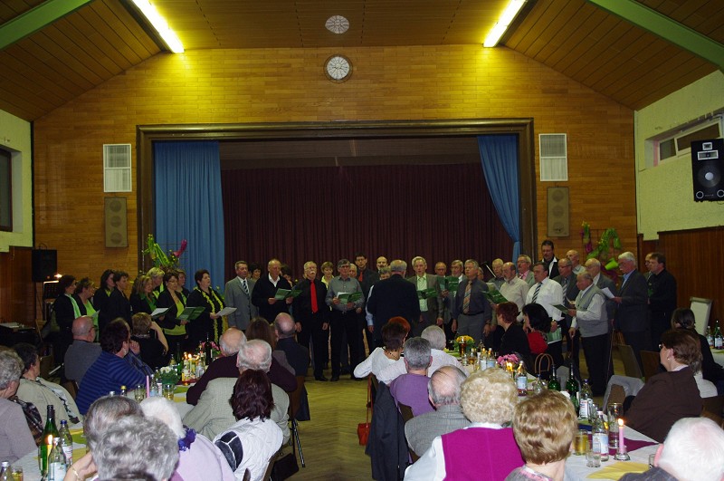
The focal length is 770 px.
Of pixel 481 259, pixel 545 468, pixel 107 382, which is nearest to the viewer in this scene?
pixel 545 468

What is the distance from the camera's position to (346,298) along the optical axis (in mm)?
10594

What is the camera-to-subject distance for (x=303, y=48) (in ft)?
42.0

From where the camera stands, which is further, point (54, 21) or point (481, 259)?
point (481, 259)

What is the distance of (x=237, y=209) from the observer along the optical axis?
19.4 metres

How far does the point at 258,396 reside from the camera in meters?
3.72

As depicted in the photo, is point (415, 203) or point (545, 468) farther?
point (415, 203)

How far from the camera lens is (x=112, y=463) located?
6.92 ft

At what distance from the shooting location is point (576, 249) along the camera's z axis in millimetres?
12547

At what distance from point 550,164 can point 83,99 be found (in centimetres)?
782

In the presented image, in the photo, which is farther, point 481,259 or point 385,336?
point 481,259

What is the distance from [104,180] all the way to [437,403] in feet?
33.2

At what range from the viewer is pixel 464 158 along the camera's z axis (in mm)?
19250

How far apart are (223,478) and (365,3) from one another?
8816 mm

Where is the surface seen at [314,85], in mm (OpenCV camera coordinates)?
(-793, -2584, 12797)

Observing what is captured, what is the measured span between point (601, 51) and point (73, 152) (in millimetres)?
8530

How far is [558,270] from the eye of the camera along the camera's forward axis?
10.2m

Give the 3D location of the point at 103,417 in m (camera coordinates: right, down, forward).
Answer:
(-1.03, 0.71, 3.06)

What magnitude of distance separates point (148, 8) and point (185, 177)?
3.28m

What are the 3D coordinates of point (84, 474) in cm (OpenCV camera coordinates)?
(-108, 91, 297)

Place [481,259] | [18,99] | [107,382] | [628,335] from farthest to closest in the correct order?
1. [481,259]
2. [18,99]
3. [628,335]
4. [107,382]

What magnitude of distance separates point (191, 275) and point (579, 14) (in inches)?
294

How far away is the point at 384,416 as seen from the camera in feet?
16.7
